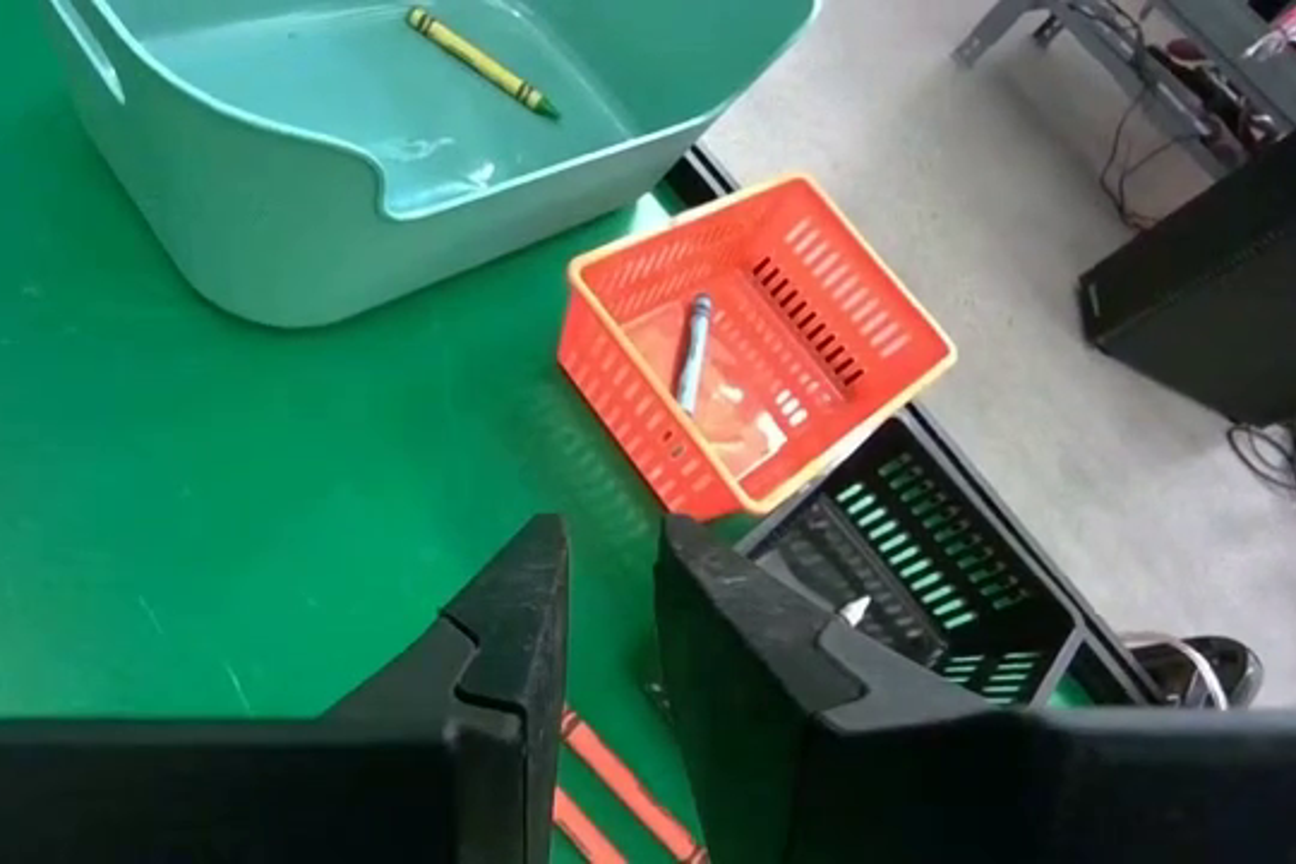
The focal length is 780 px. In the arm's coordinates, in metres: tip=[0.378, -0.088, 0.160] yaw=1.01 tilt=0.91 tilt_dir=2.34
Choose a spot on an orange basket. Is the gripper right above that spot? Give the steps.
Orange basket: pixel (764, 337)
Going straight down, the gripper lands at: (429, 730)
Gap right in the picture: about 0.150 m
Gap up in the picture: about 0.188 m
Picture right, in the arm's axes = (cos(yaw), sin(yaw)) = (cos(1.01), sin(1.01)) = (0.532, 0.847)
Picture up, in the arm's axes = (-sin(yaw), cos(yaw)) = (-0.847, 0.532)
Move = gap right * picture right + gap up * picture up = 0.150 * (0.532, 0.847) + 0.188 * (-0.847, 0.532) = (-0.079, 0.227) m
Target = tip + move = (0.378, -0.088) + (-0.079, 0.227) = (0.299, 0.139) m
Distance to move = sqrt((-0.079)^2 + 0.227^2) = 0.240 m
Lined up (within 0.02 m)? 0.240 >= 0.02, so no
